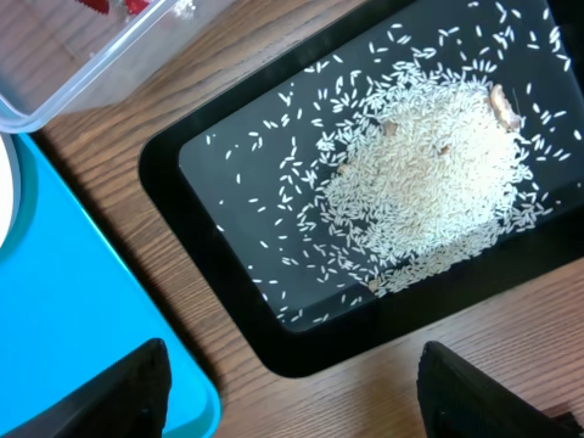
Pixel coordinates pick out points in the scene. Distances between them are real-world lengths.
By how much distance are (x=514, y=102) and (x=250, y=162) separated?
0.572 feet

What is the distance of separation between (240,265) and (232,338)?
68mm

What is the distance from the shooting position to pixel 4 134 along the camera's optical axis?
0.27m

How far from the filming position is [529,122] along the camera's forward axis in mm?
250

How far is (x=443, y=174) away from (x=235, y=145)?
141 millimetres

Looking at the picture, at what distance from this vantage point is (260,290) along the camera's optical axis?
299mm

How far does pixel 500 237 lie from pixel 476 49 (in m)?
0.13

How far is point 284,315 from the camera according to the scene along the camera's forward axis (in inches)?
11.98

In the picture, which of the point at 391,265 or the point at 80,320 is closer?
the point at 391,265

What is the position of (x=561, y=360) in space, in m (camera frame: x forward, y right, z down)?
(0.303, 0.209, 0.110)

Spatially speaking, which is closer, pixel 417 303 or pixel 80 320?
pixel 417 303

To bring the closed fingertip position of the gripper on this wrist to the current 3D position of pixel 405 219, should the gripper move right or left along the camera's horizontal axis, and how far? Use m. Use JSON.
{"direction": "right", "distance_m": 0.079}

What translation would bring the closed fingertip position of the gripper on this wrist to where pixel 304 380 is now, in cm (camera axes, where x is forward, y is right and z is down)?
(23.0, 1.1, 9.8)

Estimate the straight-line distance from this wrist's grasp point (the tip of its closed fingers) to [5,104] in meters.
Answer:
0.18

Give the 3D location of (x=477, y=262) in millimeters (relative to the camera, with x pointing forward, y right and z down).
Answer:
(277, 131, 30)

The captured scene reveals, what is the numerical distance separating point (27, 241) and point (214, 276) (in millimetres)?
157

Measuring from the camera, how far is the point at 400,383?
12.58 inches

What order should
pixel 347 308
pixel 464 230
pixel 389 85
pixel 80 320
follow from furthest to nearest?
pixel 80 320 → pixel 347 308 → pixel 464 230 → pixel 389 85

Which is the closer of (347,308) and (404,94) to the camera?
(404,94)

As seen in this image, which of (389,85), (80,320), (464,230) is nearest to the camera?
(389,85)

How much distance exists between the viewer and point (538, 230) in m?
0.27

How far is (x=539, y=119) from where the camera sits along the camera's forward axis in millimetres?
250

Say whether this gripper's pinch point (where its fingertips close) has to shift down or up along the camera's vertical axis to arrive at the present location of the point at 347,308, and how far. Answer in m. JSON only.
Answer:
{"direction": "down", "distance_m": 0.033}

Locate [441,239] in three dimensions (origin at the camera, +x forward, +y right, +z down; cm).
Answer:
(27.6, 10.4, 1.4)

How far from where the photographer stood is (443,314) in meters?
0.26

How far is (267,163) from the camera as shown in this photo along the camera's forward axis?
27.0 centimetres

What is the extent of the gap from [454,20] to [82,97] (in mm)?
214
